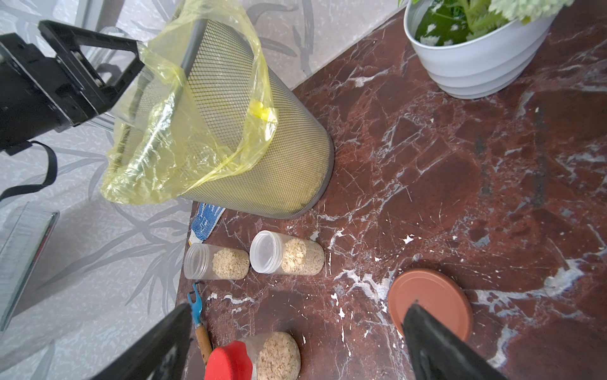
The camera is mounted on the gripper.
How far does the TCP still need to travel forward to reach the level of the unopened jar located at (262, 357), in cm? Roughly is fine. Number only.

11

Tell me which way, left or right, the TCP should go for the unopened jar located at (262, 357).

left

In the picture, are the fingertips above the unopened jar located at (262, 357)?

Yes.

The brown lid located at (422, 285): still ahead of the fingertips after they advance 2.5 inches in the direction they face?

Yes.

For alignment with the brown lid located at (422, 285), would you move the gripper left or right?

right

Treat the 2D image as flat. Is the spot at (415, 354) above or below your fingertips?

Below.

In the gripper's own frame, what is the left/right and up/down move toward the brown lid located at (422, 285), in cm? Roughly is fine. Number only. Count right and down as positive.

[15, 12]

